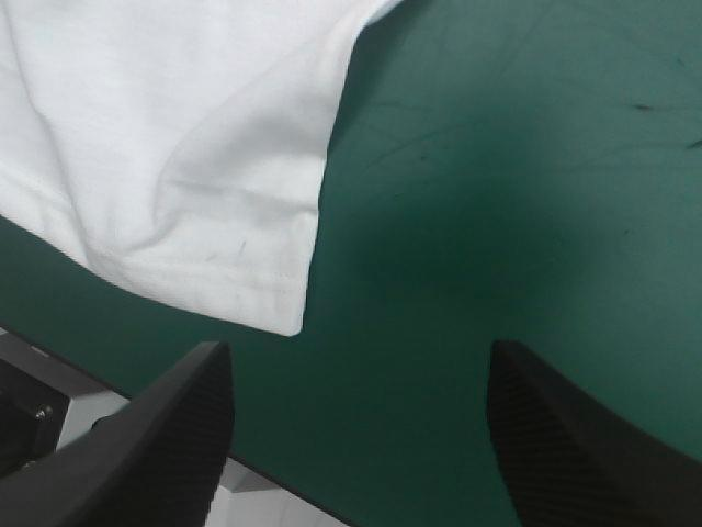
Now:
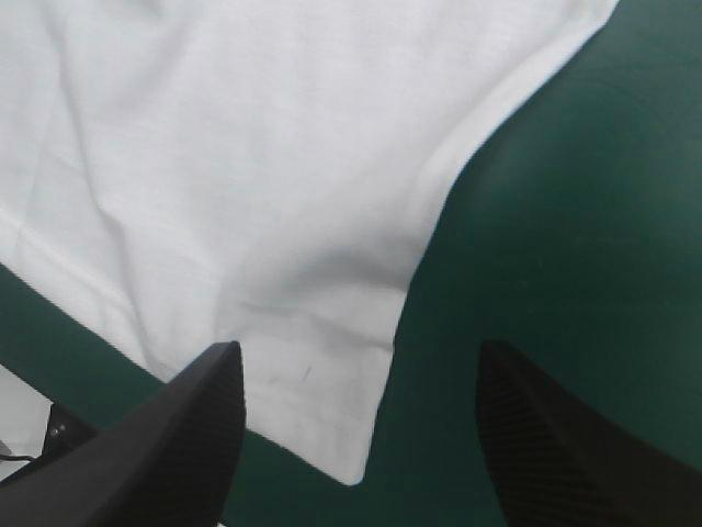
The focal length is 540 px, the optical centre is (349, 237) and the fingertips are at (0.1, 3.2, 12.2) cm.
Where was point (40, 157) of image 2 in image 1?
out of view
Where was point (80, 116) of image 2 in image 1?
[11, 17]
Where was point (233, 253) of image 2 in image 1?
[168, 143]
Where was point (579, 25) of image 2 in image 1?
out of view
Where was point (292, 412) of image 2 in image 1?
[231, 285]
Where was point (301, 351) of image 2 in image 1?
[235, 228]
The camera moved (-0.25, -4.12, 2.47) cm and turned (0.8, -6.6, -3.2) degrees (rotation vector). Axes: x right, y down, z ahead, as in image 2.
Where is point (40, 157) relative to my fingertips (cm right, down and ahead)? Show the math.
Same point in image 1: out of view, so can't triangulate
Depth: about 20.9 cm
Right of the camera: about -11.8 cm
Down from the camera: about -3.1 cm
Offset = (right, down, depth) - fingertips = (-11.8, -3.1, 20.9) - (0.1, 3.2, 12.2) = (-11.9, -6.3, 8.7) cm
Between the fingers? no
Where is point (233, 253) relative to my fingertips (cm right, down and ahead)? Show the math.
Same point in image 1: (168, 143)
Lens distortion: small
Corrected for the turn = (168, 143) rotated by (-0.8, 6.6, 3.2) degrees = (240, 146)
Shift in y = 146 - 253 = -107 px
Pixels from centre = 146 - 237 = -91 px
Depth = (focal length * move down - pixels from centre * move ahead) / shift = (540 * (-4.12) - (-91) * 2.47) / (-107) = (-2224.8 - (-224.77)) / (-107) = -2000.03 / (-107) = 18.7 cm
Right of the camera = (x - centre x) * depth / focal length = (233 - 349) * 18.7 / 540 = -4.0 cm
Down from the camera = (y - centre y) * depth / focal length = (253 - 237) * 18.7 / 540 = 0.6 cm
Offset = (right, down, depth) - fingertips = (-4.0, 0.6, 18.7) - (0.1, 3.2, 12.2) = (-4.1, -2.6, 6.5) cm
Between the fingers? no
